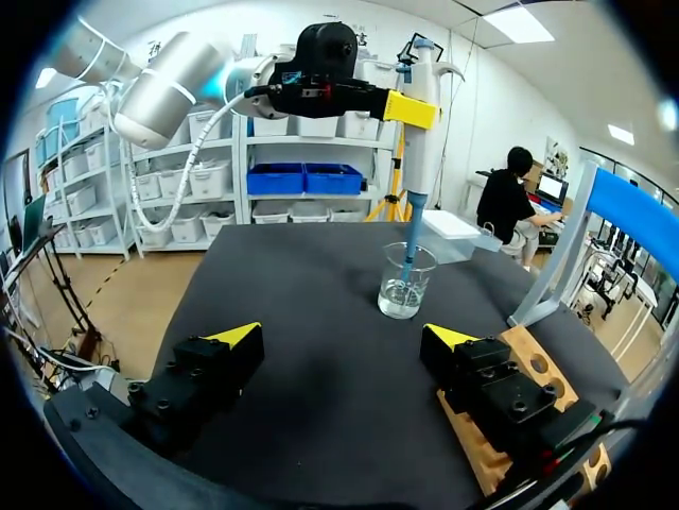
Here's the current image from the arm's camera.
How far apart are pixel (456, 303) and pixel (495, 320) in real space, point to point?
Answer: 0.072 m
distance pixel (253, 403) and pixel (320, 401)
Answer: 0.064 m
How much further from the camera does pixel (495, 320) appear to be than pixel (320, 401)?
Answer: 0.097 m
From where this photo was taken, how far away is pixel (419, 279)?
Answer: 0.241 m
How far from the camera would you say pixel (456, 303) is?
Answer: 0.303 m
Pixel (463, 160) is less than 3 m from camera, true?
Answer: yes
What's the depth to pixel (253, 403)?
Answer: 0.157 m
